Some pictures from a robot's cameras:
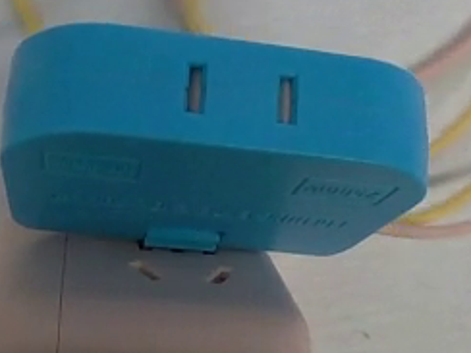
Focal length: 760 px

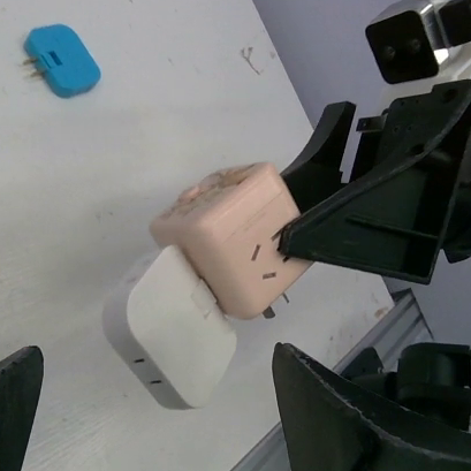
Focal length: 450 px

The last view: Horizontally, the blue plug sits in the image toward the left.
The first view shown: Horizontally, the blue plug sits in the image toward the left.
